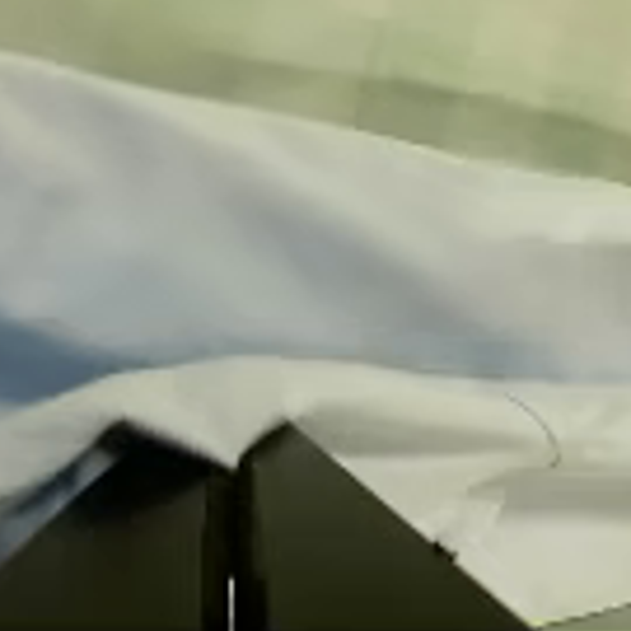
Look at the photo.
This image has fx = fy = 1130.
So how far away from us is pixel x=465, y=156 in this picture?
approximately 32.1 centimeters
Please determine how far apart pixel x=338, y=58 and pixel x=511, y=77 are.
approximately 7.0 centimeters
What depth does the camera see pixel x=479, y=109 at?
approximately 32.0 centimeters
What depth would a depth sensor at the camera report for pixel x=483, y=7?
approximately 31.3 centimeters
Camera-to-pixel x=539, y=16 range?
approximately 33.0 centimeters
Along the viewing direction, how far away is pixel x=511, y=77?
approximately 32.6 centimeters
